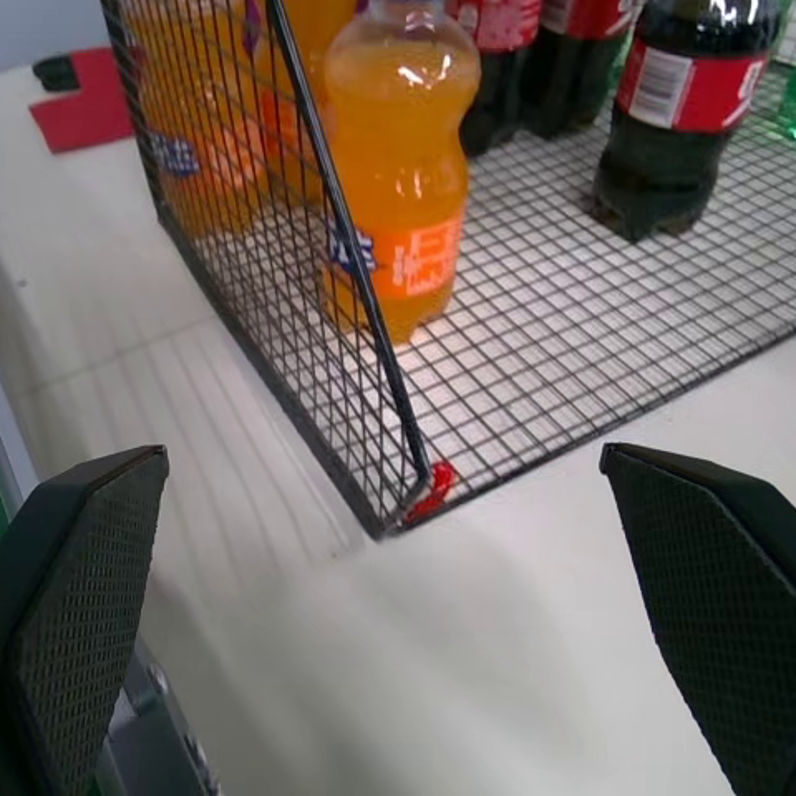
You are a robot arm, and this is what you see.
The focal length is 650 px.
Question: The barcode at (664, 73) width in cm?
Answer: 2.1cm

Question: So how far away from us is the barcode at (664, 73) in this picture?
A: 19.7cm
B: 29.0cm
Answer: B

